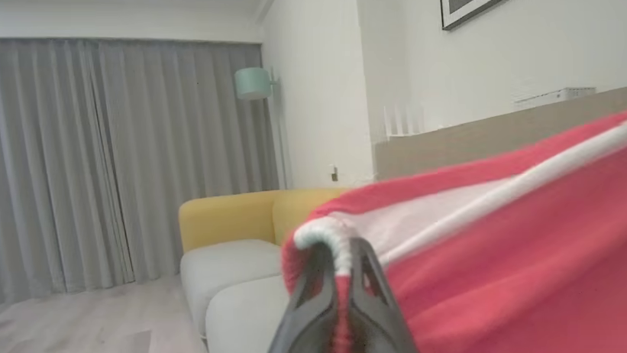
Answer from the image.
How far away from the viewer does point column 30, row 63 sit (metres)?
approximately 3.18 metres
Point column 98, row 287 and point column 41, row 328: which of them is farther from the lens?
point column 98, row 287
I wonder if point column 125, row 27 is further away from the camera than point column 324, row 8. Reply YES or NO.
YES
